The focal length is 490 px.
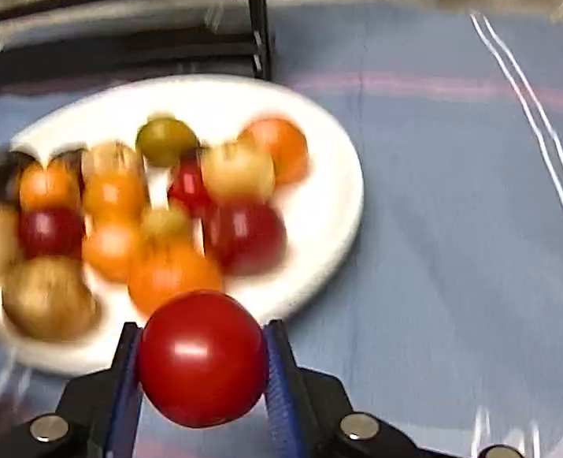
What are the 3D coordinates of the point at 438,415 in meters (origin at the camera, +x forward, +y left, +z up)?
(0.192, -0.070, -0.080)

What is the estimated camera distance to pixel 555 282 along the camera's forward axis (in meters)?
0.231

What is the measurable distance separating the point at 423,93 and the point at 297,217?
174mm

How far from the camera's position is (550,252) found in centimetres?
24.5

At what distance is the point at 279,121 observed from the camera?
0.916 ft

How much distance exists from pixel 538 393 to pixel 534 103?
9.72 inches

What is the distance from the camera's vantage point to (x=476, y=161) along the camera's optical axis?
1.000 ft

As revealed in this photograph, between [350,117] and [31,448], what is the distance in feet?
1.067

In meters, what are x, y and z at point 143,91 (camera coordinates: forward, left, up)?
(0.360, 0.107, 0.109)

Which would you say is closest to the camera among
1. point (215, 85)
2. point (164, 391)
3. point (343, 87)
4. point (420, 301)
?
point (164, 391)

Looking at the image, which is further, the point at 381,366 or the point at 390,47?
the point at 390,47

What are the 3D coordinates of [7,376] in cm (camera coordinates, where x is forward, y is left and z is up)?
(21.1, 13.8, -7.8)

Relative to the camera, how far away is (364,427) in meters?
0.080

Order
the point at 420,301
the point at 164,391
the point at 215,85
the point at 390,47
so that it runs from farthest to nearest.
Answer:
the point at 390,47
the point at 215,85
the point at 420,301
the point at 164,391

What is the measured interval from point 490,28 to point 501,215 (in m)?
0.286

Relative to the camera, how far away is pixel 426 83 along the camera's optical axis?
14.97 inches

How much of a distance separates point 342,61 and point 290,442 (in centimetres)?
39.0

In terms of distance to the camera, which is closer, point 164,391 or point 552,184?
point 164,391

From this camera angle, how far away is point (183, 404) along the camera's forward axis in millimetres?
102

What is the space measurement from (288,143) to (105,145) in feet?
0.380

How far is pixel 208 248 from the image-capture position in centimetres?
23.3

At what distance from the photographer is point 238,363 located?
10.5 cm

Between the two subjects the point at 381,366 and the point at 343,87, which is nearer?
the point at 381,366
